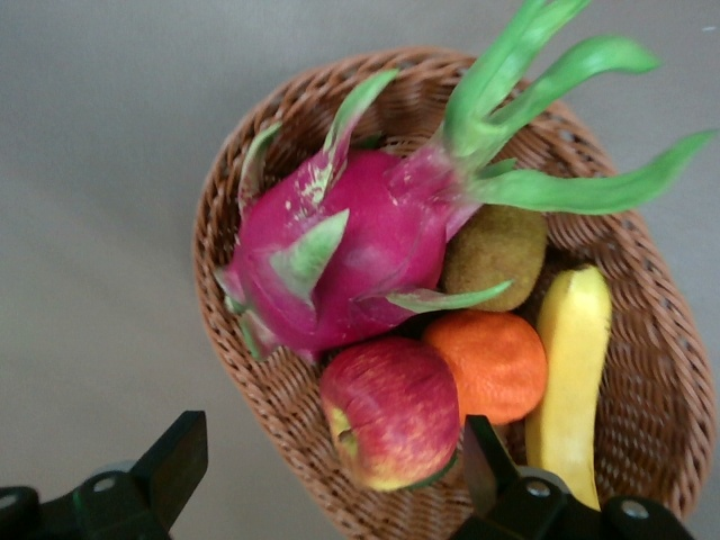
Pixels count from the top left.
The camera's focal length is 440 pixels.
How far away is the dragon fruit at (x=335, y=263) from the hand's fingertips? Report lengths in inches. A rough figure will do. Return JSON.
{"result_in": 3}
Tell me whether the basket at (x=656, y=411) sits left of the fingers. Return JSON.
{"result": false}
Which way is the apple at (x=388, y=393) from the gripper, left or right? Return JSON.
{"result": "right"}
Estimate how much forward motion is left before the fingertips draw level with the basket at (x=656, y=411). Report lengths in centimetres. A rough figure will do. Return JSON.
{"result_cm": 9}
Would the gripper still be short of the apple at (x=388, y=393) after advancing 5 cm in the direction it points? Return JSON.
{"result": false}
